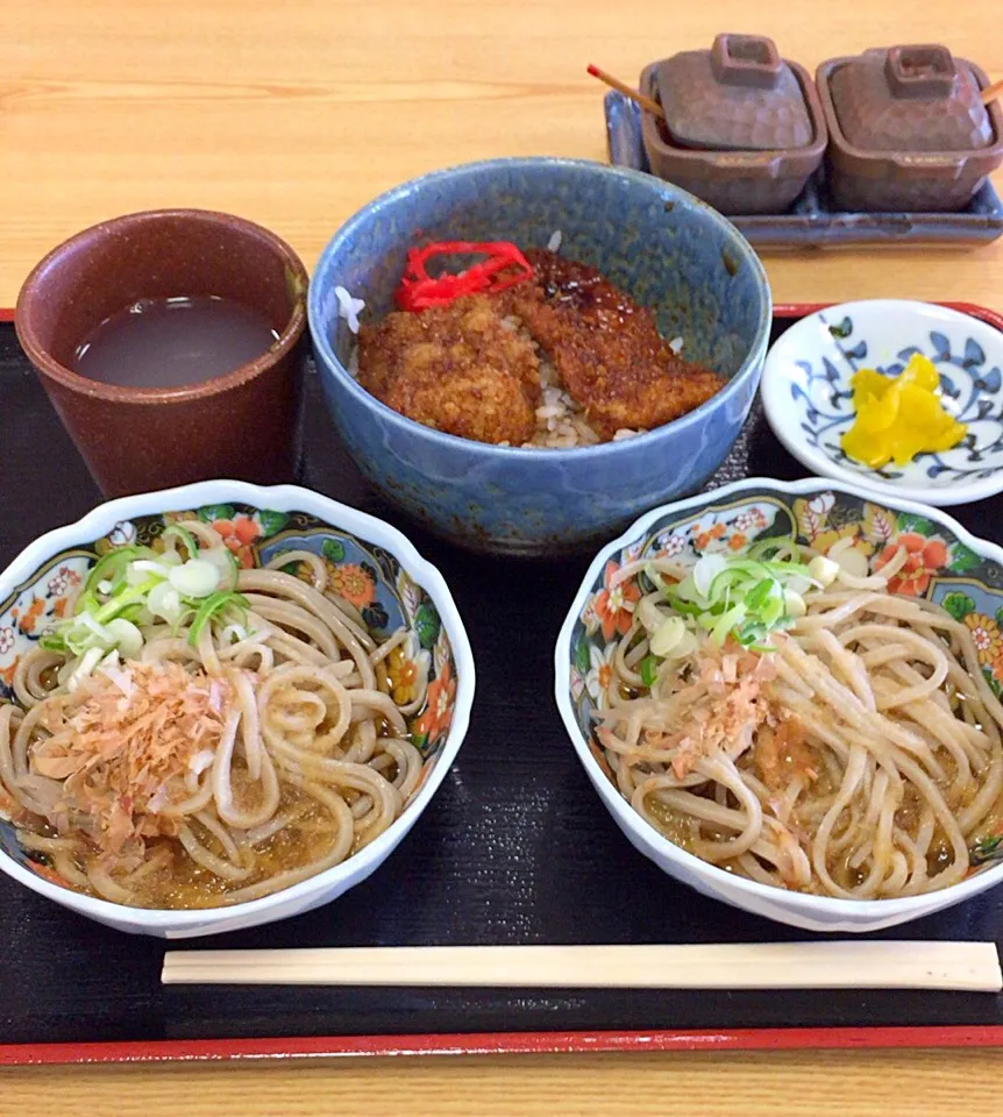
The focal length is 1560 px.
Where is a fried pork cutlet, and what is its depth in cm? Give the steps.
Location: (606, 347)
Edges: (525, 254), (681, 414)
Apparent span = √((681 - 525)² + (414 - 254)²) = 223 px
Physical span ≈ 7.1 cm
Distance from the camera = focal length · physical span / apparent span = 1560 · 7.1 / 223 = 49.7 cm
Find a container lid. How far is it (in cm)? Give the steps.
Location: (733, 97)
Edges: (655, 82), (808, 112)
Apparent span = √((808 - 655)² + (112 - 82)²) = 156 px
Physical span ≈ 5.8 cm
Distance from the camera = focal length · physical span / apparent span = 1560 · 5.8 / 156 = 58.0 cm
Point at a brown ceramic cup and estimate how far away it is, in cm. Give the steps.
Location: (180, 414)
Edges: (90, 228), (262, 482)
Apparent span = √((262 - 90)² + (482 - 228)²) = 307 px
Physical span ≈ 9.3 cm
Distance from the camera = focal length · physical span / apparent span = 1560 · 9.3 / 307 = 47.3 cm
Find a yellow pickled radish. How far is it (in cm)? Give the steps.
Location: (900, 415)
Edges: (841, 442), (939, 398)
Apparent span = √((939 - 841)² + (442 - 398)²) = 107 px
Physical span ≈ 3.6 cm
Distance from the camera = focal length · physical span / apparent span = 1560 · 3.6 / 107 = 52.5 cm
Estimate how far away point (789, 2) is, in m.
0.721
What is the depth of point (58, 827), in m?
0.425
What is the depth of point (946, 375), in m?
0.546
